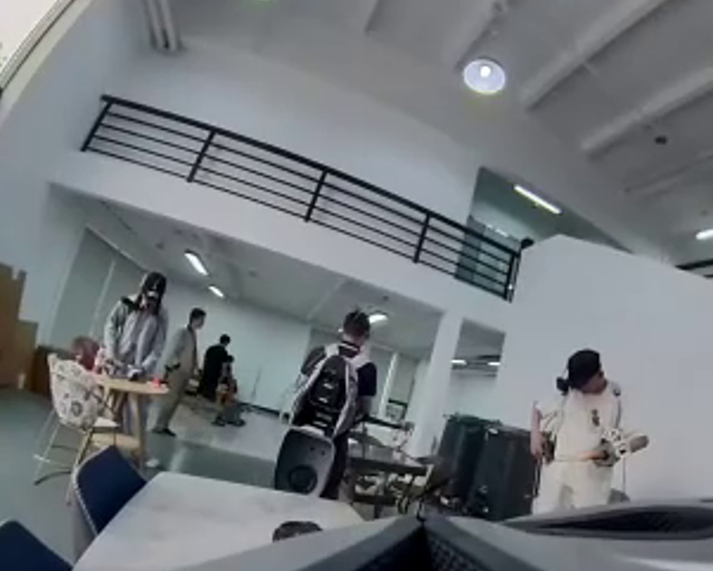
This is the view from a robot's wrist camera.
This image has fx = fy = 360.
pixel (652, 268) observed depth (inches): 107
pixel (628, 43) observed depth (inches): 135
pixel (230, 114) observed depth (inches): 176
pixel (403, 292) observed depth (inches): 181
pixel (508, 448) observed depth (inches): 112
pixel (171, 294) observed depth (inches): 257
